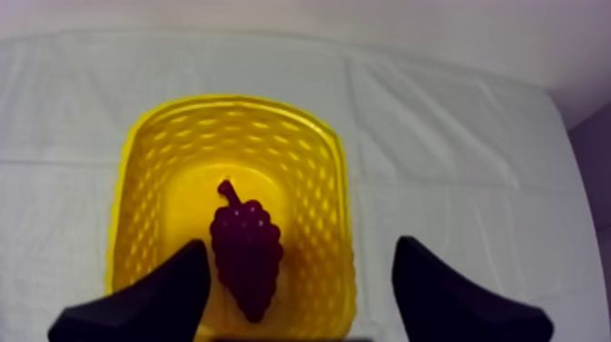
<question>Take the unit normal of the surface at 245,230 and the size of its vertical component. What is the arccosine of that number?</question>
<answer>12 degrees</answer>
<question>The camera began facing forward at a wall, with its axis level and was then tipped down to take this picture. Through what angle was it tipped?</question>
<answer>65 degrees</answer>
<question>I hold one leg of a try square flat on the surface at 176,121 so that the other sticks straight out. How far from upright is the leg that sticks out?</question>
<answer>84 degrees</answer>
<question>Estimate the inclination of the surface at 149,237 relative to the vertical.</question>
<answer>7 degrees</answer>
